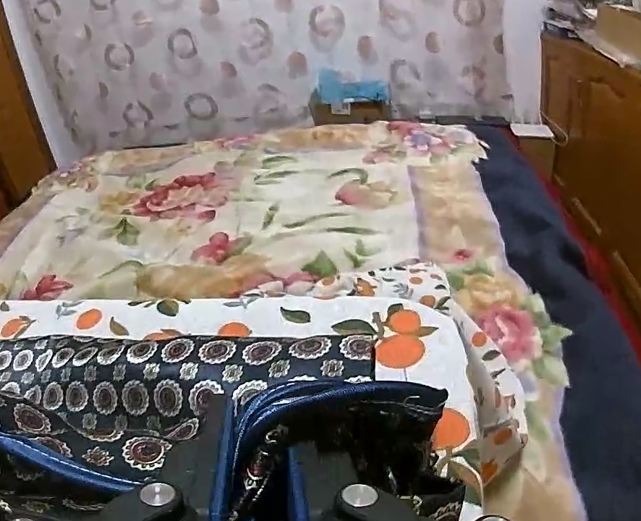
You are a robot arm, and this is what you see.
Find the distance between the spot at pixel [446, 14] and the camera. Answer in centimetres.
Maybe 157 centimetres.

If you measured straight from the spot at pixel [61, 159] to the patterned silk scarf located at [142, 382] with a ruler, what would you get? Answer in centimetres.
Around 230 centimetres, point to point.

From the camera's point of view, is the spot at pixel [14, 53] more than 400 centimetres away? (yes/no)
no

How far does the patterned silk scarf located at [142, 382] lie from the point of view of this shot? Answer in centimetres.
It's 21 centimetres away.

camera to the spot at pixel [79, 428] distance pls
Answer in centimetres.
The depth is 20 centimetres.

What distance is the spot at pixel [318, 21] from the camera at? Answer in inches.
Roughly 65 inches.

